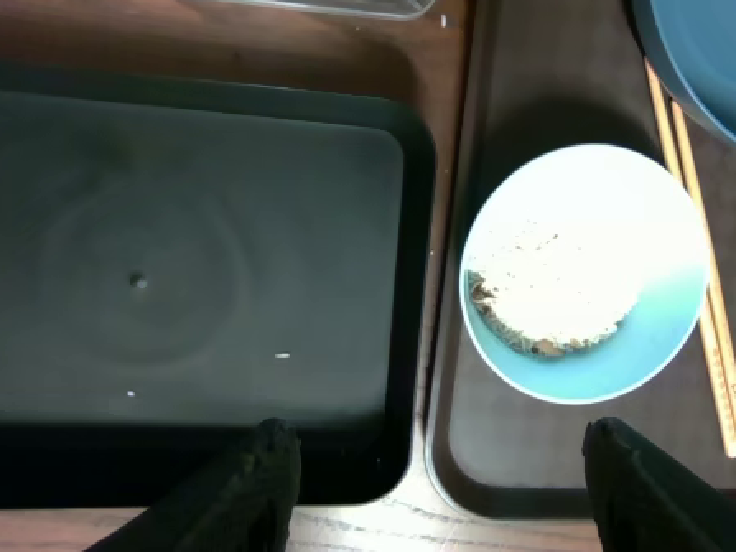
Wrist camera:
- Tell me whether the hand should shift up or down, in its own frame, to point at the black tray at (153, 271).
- down
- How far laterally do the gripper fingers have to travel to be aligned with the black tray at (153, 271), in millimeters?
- left by 136 mm
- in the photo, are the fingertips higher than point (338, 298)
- no
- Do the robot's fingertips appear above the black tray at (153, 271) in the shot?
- no
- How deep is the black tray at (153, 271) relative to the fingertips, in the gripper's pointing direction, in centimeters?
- approximately 15.7 cm
